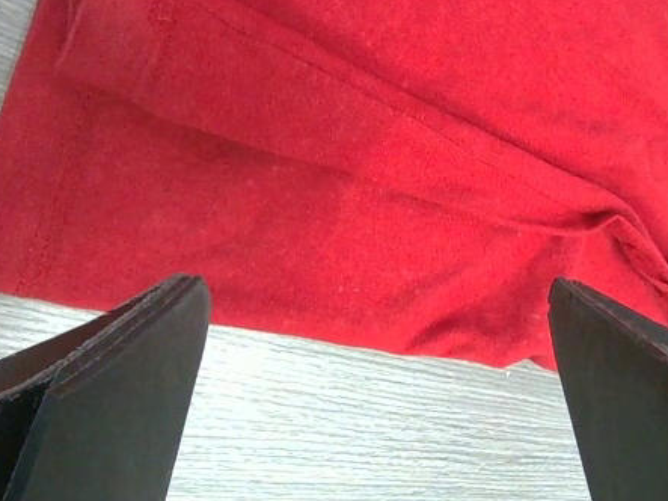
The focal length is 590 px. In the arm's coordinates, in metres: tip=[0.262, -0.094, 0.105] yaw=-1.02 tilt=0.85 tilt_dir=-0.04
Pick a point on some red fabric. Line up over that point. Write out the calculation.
Red fabric: at (380, 91)
Going straight down, the gripper lands at: (252, 223)
Error right in the picture ≈ 0.052 m
Error up in the picture ≈ 0.049 m
Picture right, in the arm's axes = (cos(yaw), sin(yaw)) = (cos(-1.02), sin(-1.02)) = (0.523, -0.852)
Picture up, in the arm's axes = (-sin(yaw), cos(yaw)) = (0.852, 0.523)
Move = error right · picture right + error up · picture up = 0.052 · (0.523, -0.852) + 0.049 · (0.852, 0.523) = (0.069, -0.019) m
New position = tip + move = (0.262, -0.094) + (0.069, -0.019) = (0.331, -0.113) m
Distance to move = √(0.069² + (-0.019)²) = 0.072 m
Lined up before the move (within 0.02 m)? 0.072 ≥ 0.02, so no
